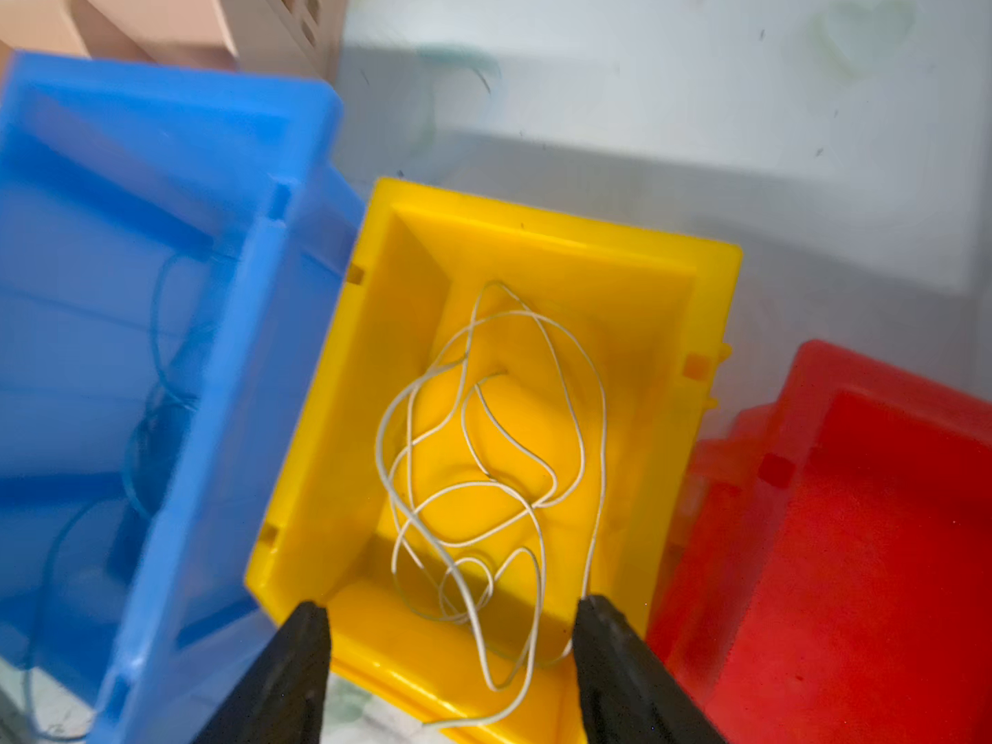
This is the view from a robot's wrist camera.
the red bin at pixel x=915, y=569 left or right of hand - Right.
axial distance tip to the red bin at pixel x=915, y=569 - 2 in.
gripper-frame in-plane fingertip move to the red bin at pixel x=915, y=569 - Right: 7 in and down: 2 in.
